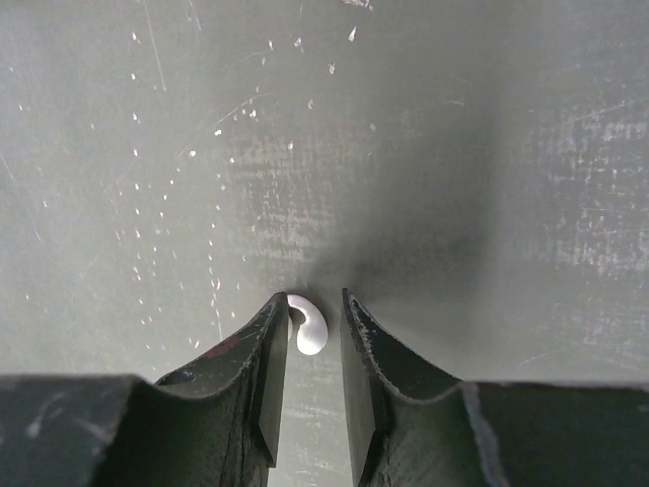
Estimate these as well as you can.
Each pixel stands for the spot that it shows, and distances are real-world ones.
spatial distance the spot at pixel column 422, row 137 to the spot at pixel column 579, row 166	1.7 inches.
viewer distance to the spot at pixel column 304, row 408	7.2 inches.
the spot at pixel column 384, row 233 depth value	5.4 inches.
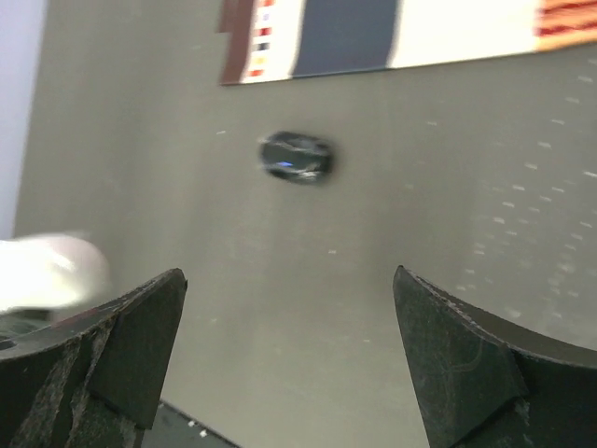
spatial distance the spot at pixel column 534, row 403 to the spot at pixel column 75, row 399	3.5 inches.
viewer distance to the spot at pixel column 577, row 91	8.7 inches.
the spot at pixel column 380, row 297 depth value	10.8 inches.
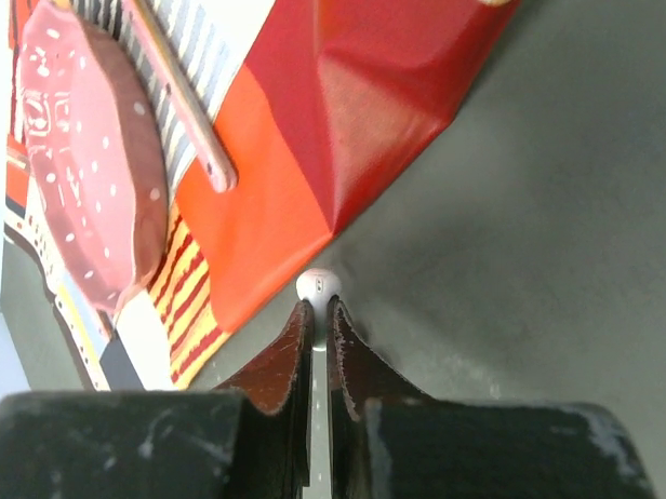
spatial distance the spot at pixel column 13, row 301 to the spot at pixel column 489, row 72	32.2 inches.
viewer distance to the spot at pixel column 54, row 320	20.1 inches.
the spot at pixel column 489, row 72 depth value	4.4 inches.
